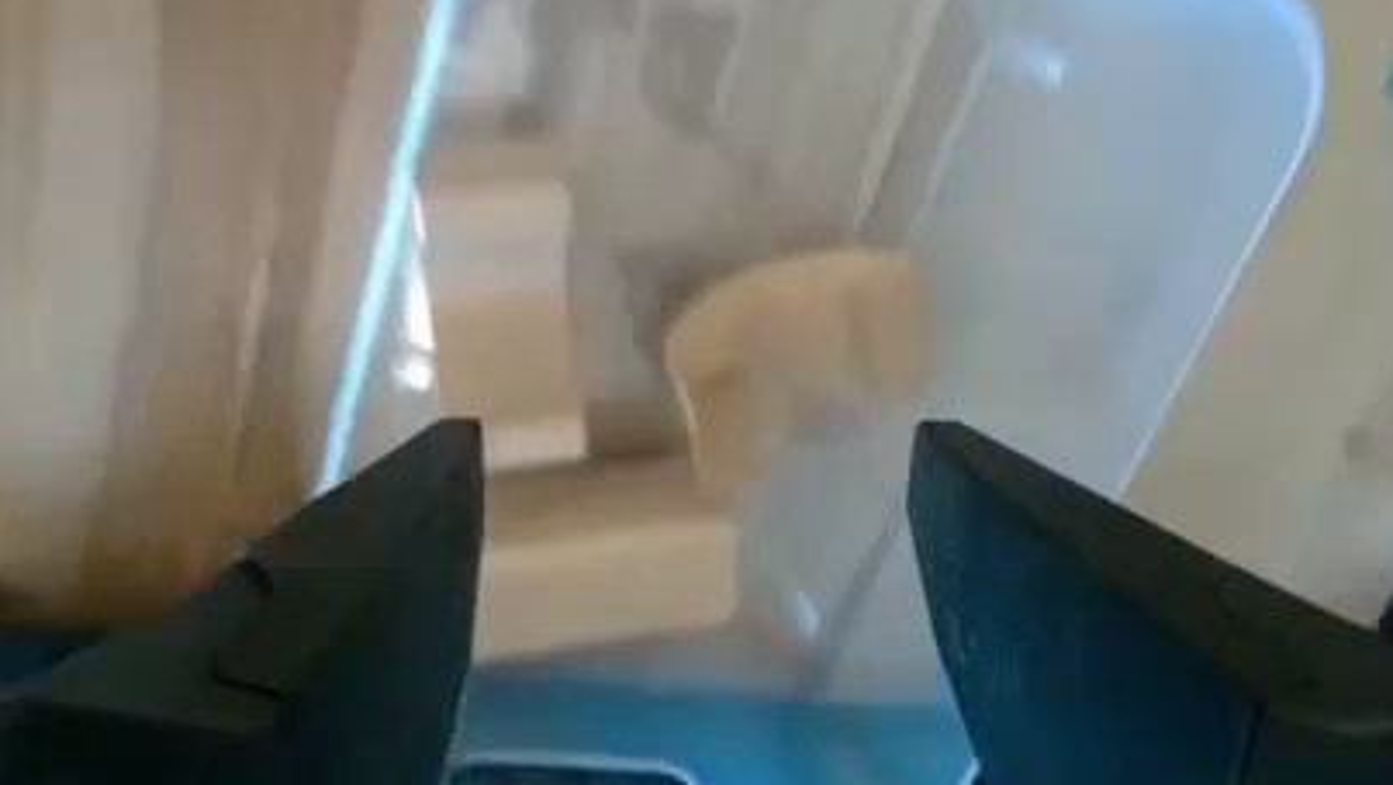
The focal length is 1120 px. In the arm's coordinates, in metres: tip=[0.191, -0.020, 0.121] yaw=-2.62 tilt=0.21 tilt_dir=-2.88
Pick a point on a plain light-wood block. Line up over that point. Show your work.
Plain light-wood block: at (610, 544)
Spot straight below the gripper: (529, 119)
Gap right in the image: about 0.011 m
Gap up in the image: about -0.088 m
Image right, in the arm's axes = (cos(yaw), sin(yaw)) = (cos(-2.62), sin(-2.62)) = (-0.867, -0.498)
Image up, in the arm's axes = (-sin(yaw), cos(yaw)) = (0.498, -0.867)
Move = gap right * image right + gap up * image up = 0.011 * (-0.867, -0.498) + (-0.088) * (0.498, -0.867) = (-0.053, 0.071) m
Goal = tip + move = (0.191, -0.020) + (-0.053, 0.071) = (0.138, 0.051) m
Length of the move = sqrt((-0.053)^2 + 0.071^2) = 0.089 m
Lined up before moving (within 0.02 m)? 0.089 >= 0.02, so no
